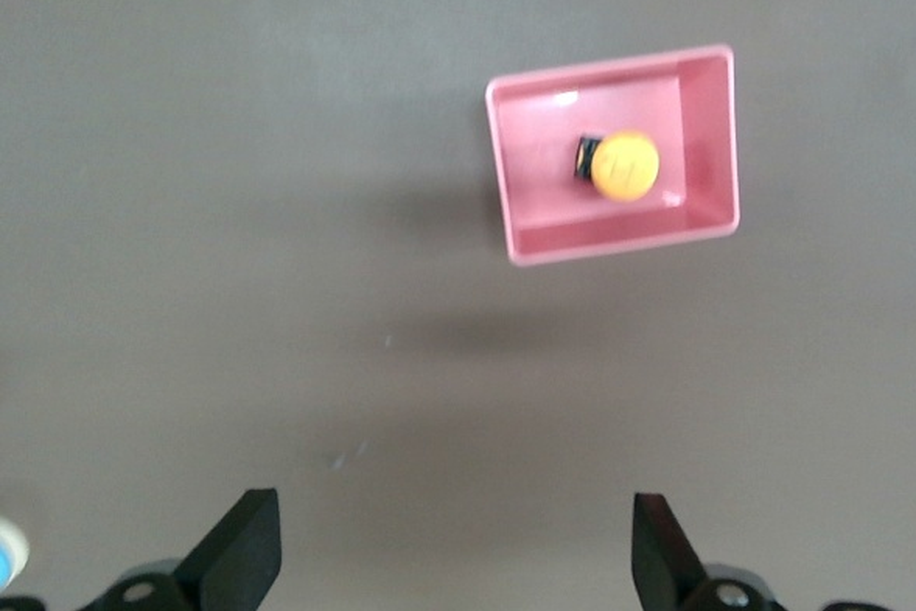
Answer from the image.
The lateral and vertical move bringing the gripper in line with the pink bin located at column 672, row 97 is 131 millimetres right and 163 millimetres up.
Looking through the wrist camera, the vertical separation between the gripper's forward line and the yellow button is 113 millimetres up.
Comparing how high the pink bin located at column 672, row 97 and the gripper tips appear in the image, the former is higher.
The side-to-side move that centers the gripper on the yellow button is 85 millimetres right.
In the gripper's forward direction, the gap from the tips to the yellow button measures 196 millimetres.
